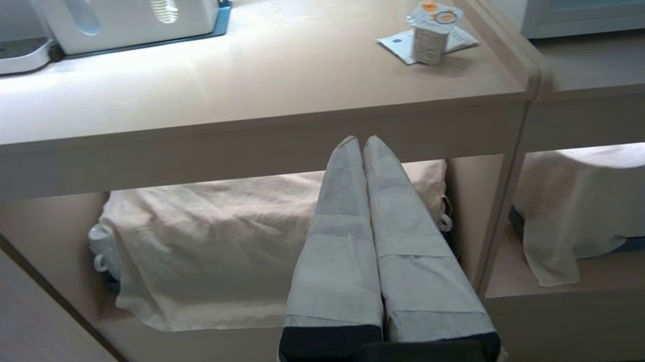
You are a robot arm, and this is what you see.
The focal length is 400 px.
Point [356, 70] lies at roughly 0.57 m from the camera.
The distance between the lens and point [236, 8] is 0.85 m.
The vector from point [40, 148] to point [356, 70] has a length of 0.44 m.
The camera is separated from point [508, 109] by 0.51 m.
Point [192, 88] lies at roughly 0.59 m from the camera.
